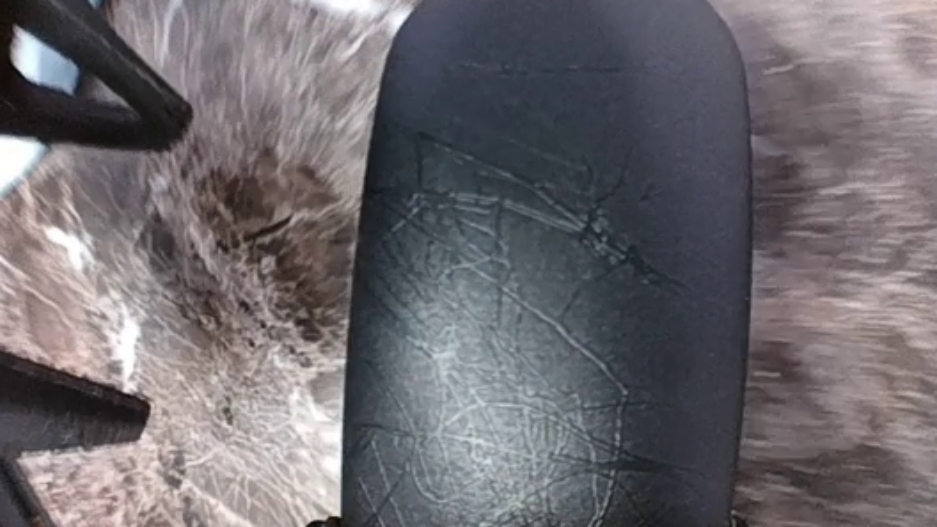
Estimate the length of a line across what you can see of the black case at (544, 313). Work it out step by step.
True size ≈ 6.0 cm
Opposite edges: (352, 307), (748, 320)
Size in the image = √((748 - 352)² + (320 - 307)²) = 396 px
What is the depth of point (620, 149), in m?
0.086
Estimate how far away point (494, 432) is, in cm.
8.0
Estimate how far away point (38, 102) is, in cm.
13.2
